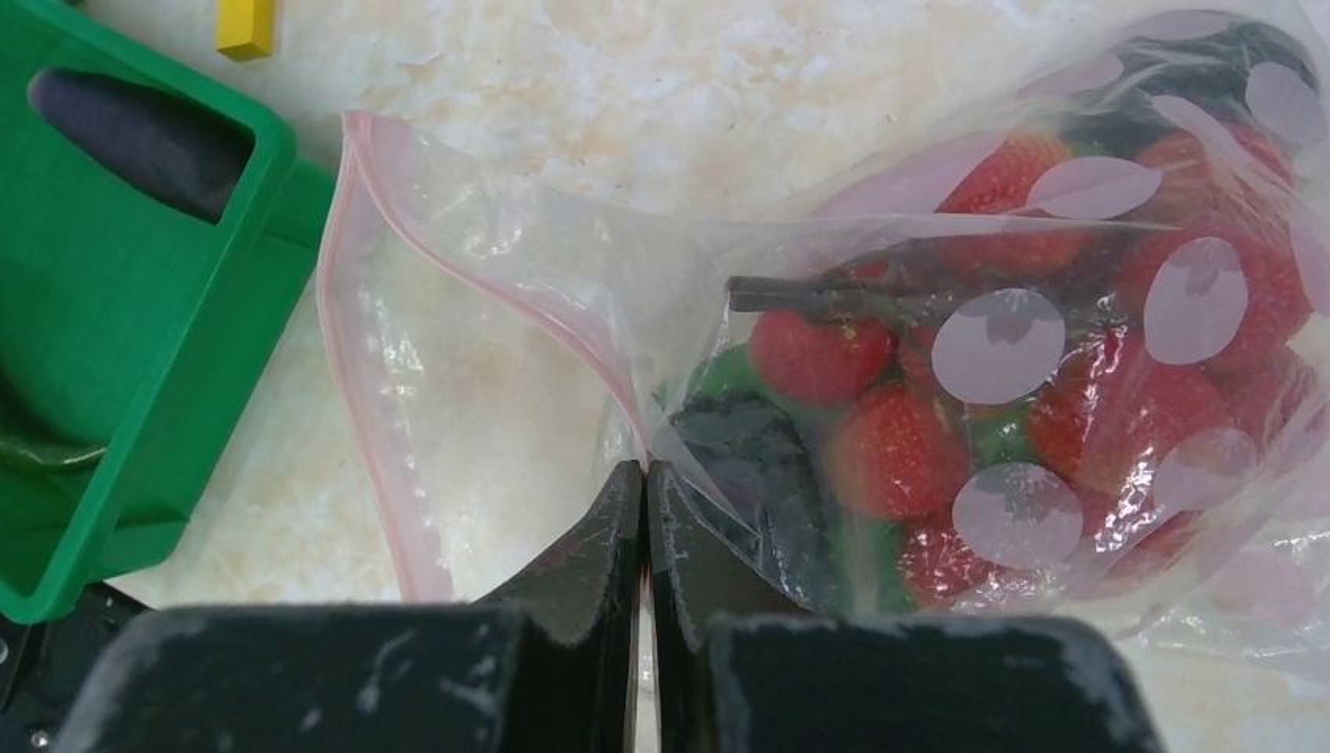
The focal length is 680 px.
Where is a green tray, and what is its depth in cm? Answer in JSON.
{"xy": [149, 294], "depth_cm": 36.5}
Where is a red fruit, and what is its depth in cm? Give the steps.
Location: (893, 454)
Opposite edges: (836, 425), (960, 487)
Span in the image = √((960 − 836)² + (487 − 425)²) = 139 px
True span ≈ 3.5 cm
Depth = focal length × true span ÷ span in the image = 680 × 3.5 ÷ 139 = 17.1 cm
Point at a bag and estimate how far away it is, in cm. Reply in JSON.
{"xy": [962, 375], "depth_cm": 17.7}
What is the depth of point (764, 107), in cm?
28.8
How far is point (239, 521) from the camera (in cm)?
33.9
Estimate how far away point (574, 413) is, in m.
0.297
